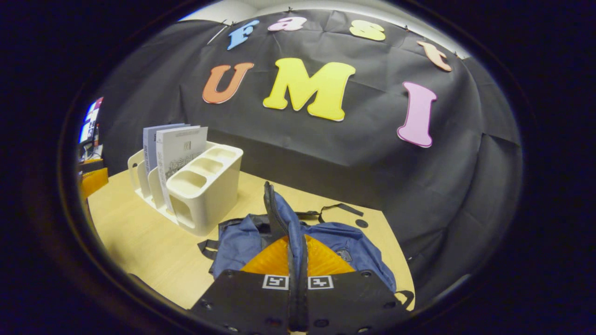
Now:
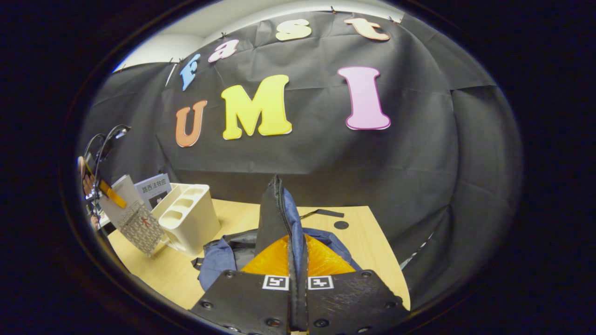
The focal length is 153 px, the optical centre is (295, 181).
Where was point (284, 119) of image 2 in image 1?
[339, 106]
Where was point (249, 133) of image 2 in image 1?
[296, 108]
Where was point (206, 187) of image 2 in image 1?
[240, 151]
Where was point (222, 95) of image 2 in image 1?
[277, 63]
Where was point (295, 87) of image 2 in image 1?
[358, 81]
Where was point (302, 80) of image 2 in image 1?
[367, 78]
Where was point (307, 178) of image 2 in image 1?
[340, 170]
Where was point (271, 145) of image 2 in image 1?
[316, 127]
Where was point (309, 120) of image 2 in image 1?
[363, 116]
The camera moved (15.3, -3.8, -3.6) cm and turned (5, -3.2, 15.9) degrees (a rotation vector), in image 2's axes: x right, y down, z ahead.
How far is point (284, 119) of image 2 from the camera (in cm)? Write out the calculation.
In image 1: (339, 106)
Lens distortion: too large to triangulate
Estimated depth ≈ 56.8 cm
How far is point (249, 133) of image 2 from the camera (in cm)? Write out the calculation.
In image 1: (296, 108)
Lens distortion: too large to triangulate
Estimated depth ≈ 62.9 cm
